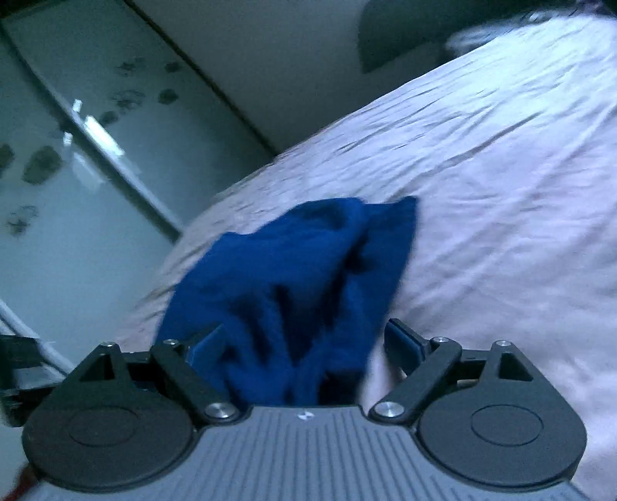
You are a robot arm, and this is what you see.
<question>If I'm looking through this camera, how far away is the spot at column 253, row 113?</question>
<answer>I'd say 152.4 cm.</answer>
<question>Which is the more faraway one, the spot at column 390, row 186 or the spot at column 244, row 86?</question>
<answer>The farther one is the spot at column 244, row 86.</answer>
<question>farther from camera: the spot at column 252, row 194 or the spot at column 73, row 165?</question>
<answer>The spot at column 73, row 165 lies farther out.</answer>
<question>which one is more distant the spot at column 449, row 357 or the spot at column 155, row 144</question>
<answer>The spot at column 155, row 144 lies farther out.</answer>
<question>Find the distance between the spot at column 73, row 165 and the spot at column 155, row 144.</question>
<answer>The distance is about 41.1 cm.</answer>
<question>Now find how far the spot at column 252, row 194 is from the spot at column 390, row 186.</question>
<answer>Around 41.2 cm.</answer>
